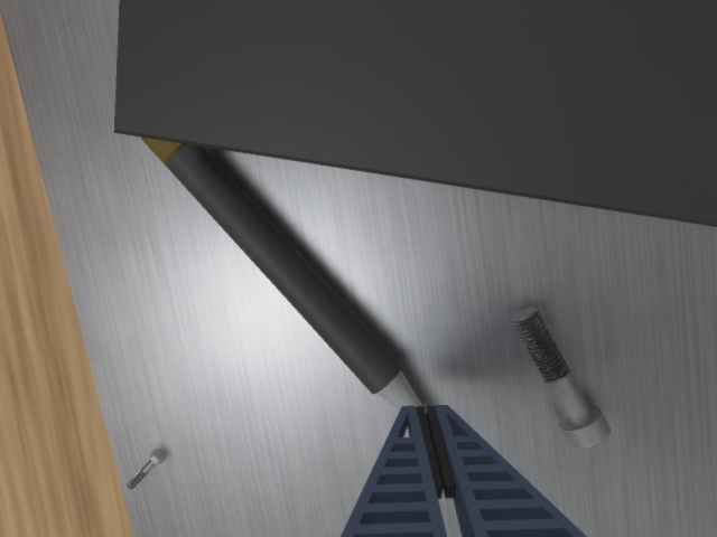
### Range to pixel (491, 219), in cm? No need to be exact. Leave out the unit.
16

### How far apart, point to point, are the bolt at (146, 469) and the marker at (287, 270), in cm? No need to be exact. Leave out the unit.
10

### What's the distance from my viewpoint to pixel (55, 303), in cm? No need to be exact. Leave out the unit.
19

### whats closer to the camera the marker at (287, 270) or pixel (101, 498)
marker at (287, 270)

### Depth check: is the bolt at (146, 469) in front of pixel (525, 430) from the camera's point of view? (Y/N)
N

